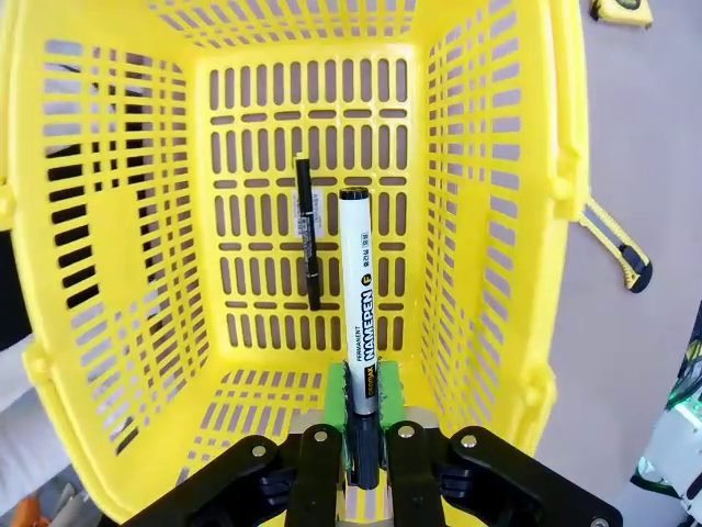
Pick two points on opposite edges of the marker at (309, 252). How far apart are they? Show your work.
Physical size ≈ 12.7 cm
Edge pixels: (302, 158), (314, 310)
Size in pixels = √((314 - 302)² + (310 - 158)²) = 152 px
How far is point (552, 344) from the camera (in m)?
0.351
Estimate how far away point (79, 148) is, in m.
0.187
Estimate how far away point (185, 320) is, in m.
0.308
